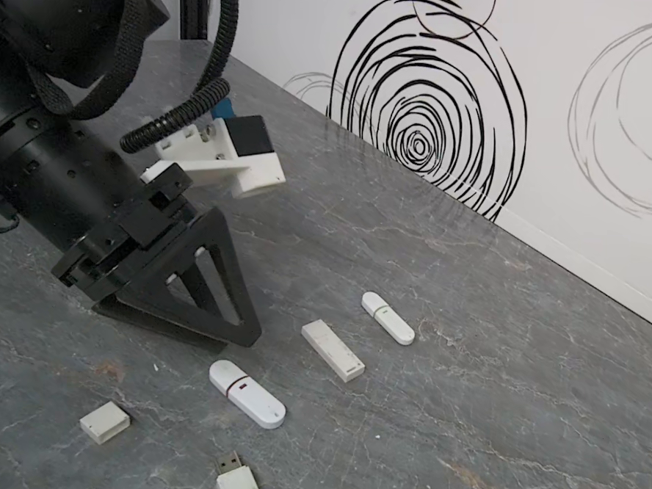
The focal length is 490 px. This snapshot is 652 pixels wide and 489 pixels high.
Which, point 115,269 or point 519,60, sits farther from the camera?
point 519,60

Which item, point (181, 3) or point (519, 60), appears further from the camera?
point (181, 3)

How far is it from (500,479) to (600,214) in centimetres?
37.1

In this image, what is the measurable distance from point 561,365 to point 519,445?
11.0cm

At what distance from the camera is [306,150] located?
64.7 centimetres

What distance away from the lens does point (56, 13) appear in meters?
0.276

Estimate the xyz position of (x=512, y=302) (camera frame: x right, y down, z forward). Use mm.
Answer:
(190, 54, 472)

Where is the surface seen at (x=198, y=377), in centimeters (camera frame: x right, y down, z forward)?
(-7.9, 8.3, 35.2)

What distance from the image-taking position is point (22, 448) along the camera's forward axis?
30.1cm

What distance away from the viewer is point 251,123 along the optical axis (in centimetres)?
36.7

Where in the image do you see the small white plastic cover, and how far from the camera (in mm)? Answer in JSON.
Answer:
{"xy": [105, 422], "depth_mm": 310}

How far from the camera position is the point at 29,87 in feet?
0.982

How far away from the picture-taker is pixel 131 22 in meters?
0.286

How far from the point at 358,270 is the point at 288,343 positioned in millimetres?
114

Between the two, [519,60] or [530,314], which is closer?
[530,314]

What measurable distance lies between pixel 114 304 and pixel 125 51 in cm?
13.8

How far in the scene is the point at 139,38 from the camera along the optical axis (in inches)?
11.52

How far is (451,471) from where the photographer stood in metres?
0.312

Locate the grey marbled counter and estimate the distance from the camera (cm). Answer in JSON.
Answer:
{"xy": [523, 437], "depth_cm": 34.0}
